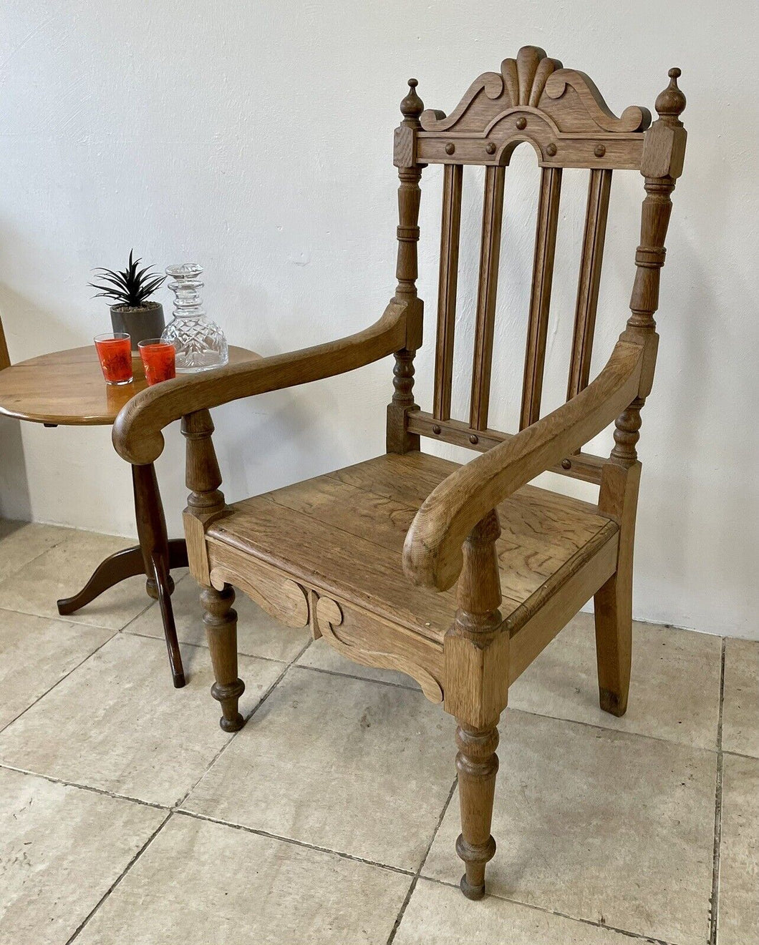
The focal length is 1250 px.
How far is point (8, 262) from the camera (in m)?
2.832
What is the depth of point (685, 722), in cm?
227.0
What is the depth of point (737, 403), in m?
2.326
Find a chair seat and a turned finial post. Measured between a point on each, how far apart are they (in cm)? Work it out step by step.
Chair seat: at (374, 531), depth ≈ 199.8 cm
Turned finial post: at (651, 252), depth ≈ 191.1 cm
Gap in the image plane ≈ 60.4 cm
Depth gap = 199.8 − 191.1 = 8.7 cm
Distance = √(gap in the image plane² + depth gap²) = √(60.4² + 8.7²) = 61.0 cm
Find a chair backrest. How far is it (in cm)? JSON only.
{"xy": [555, 144], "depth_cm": 196.0}
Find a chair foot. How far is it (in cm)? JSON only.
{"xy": [475, 802], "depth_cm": 183.2}
